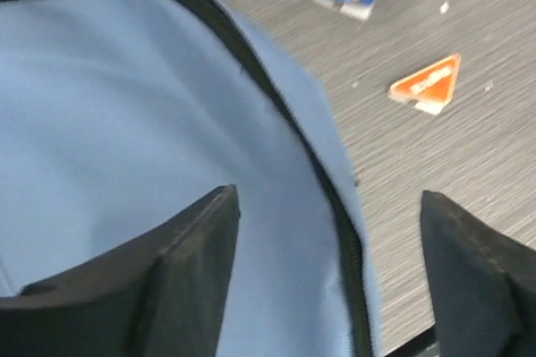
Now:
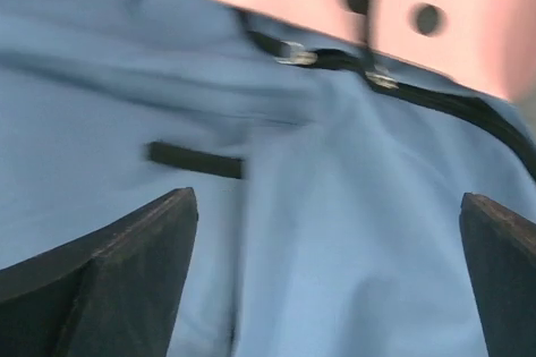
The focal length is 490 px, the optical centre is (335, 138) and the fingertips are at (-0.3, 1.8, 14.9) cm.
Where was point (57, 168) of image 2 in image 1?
out of view
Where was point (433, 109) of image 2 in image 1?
out of view
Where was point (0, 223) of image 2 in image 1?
out of view
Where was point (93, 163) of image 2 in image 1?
out of view
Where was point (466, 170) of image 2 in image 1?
[144, 41]
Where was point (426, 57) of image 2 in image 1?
out of view
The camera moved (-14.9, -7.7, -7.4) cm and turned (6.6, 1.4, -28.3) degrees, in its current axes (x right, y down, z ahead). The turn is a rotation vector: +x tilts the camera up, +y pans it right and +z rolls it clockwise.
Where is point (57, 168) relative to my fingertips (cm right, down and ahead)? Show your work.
Match in image 1: out of view, so can't triangulate
Depth ≈ 23.0 cm
Right of the camera ≈ -13.2 cm
Down from the camera ≈ 1.4 cm
From the fingertips = (right, down, depth) - fingertips = (-13.2, 1.4, 23.0) - (-0.3, 1.8, 14.9) = (-12.9, -0.4, 8.1) cm
Between the fingers? no
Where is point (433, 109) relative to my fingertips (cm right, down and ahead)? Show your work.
Match in image 1: out of view, so can't triangulate
Depth ≈ 29.7 cm
Right of the camera = (x - centre x) · depth / focal length = (433 - 335) · 29.7 / 490 = 5.9 cm
Down from the camera = (y - centre y) · depth / focal length = (109 - 138) · 29.7 / 490 = -1.8 cm
From the fingertips = (right, down, depth) - fingertips = (5.9, -1.8, 29.7) - (-0.3, 1.8, 14.9) = (6.2, -3.6, 14.8) cm
Between the fingers? no
